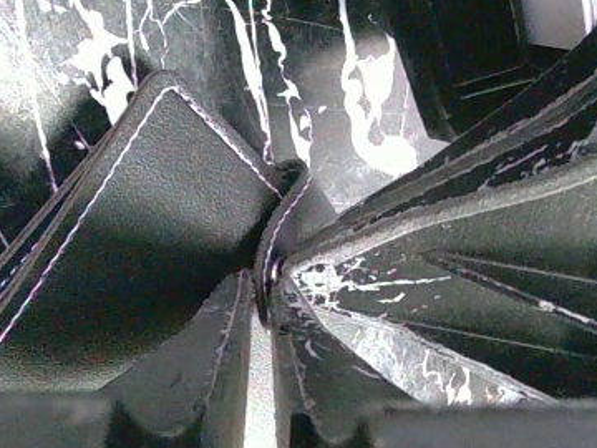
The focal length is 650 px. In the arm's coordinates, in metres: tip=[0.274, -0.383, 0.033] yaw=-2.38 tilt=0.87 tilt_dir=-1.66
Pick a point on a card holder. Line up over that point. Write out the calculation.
Card holder: pixel (130, 233)
Spot straight below the gripper: (257, 289)
Offset right in the picture ≈ -0.029 m
Offset up in the picture ≈ 0.019 m
Picture right, in the arm's axes = (cos(yaw), sin(yaw)) = (cos(-2.38), sin(-2.38)) = (-0.724, -0.690)
Picture up, in the arm's axes = (-sin(yaw), cos(yaw)) = (0.690, -0.724)
Move = offset right × picture right + offset up × picture up = -0.029 × (-0.724, -0.690) + 0.019 × (0.690, -0.724) = (0.034, 0.006) m
New position = tip + move = (0.274, -0.383) + (0.034, 0.006) = (0.308, -0.377) m
Length of the move = √(0.034² + 0.006²) = 0.035 m
Lined up already (within 0.02 m)? 0.035 ≥ 0.02, so no
